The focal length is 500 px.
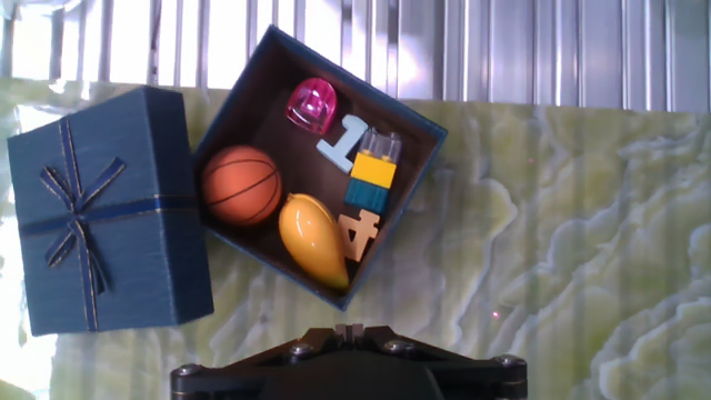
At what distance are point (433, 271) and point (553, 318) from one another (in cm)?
10.8

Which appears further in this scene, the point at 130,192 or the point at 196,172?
the point at 196,172

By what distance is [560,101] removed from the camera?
1.420 ft

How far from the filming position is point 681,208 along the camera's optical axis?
432mm

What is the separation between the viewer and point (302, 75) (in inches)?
16.34

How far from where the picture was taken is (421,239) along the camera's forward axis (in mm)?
420

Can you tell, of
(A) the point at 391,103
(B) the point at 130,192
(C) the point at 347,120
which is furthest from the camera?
(C) the point at 347,120

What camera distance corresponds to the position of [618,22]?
0.439 metres

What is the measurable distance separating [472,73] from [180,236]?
0.889 feet

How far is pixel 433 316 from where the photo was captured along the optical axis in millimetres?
417

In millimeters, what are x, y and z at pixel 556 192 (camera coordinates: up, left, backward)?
(3, -167, -427)

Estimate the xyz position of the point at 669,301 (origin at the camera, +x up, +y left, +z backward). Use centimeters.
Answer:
(-8.9, -26.3, -42.6)

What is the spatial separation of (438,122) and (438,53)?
2.34 inches

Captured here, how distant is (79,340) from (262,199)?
195mm

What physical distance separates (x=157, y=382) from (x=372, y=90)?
0.288 m

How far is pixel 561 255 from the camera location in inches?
16.72

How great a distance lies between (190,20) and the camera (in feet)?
1.385

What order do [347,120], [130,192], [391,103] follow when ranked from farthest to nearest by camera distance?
[347,120]
[391,103]
[130,192]

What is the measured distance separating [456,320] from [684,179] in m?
0.232

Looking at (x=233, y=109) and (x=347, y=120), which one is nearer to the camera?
(x=233, y=109)

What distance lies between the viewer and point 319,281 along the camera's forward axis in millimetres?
394

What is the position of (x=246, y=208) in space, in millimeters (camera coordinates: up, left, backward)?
(-9, 81, -363)

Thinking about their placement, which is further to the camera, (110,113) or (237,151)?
(237,151)
